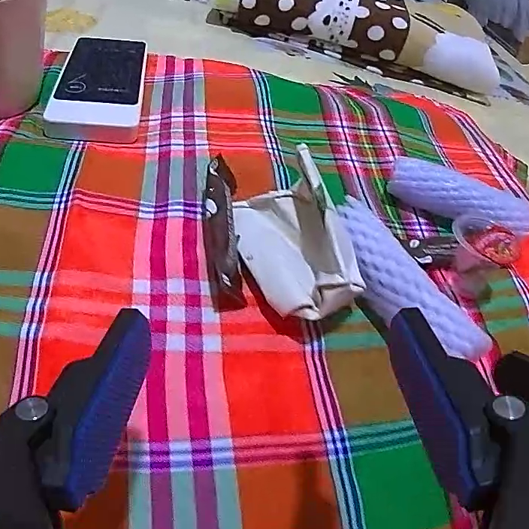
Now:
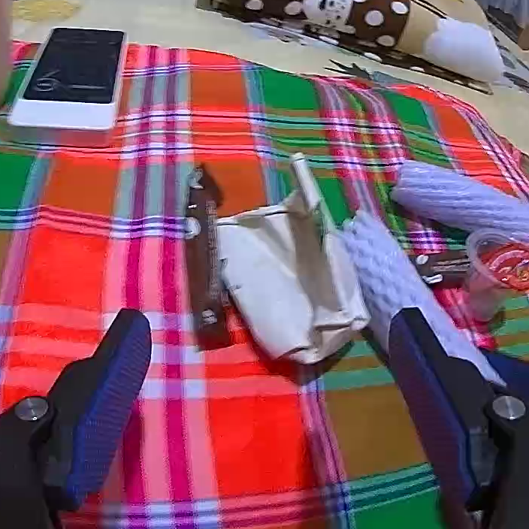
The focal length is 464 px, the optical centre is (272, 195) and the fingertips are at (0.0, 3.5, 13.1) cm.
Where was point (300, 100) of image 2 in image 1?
[305, 105]
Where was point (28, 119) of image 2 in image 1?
[60, 116]
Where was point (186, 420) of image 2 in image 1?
[204, 370]
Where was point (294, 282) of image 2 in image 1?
[299, 254]
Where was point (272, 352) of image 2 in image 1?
[280, 311]
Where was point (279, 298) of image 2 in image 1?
[286, 267]
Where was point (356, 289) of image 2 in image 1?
[353, 261]
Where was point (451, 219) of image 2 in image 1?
[441, 208]
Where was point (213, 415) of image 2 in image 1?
[228, 366]
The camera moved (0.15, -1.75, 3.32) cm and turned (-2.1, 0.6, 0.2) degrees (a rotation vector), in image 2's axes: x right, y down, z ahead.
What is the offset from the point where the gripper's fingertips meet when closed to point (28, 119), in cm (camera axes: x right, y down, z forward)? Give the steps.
Match in image 1: (60, 116)
Lens distortion: too large to triangulate
Estimated depth ~ 25.1 cm
Right of the camera ~ -14.8 cm
Down from the camera ~ -4.6 cm
From the fingertips = (right, down, depth) - fingertips = (-14.8, -4.6, 25.1) - (0.0, 3.5, 13.1) = (-14.8, -8.1, 12.0) cm
If I closed now, would that point be between the fingertips? no
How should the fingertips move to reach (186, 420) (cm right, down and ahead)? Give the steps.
Match in image 1: (204, 370)
Lens distortion: too large to triangulate
Estimated depth ~ 16.3 cm
Right of the camera ~ -3.3 cm
Down from the camera ~ 8.7 cm
From the fingertips = (right, down, depth) - fingertips = (-3.3, 8.7, 16.3) - (0.0, 3.5, 13.1) = (-3.3, 5.2, 3.2) cm
If I closed now, would that point be between the fingertips? no
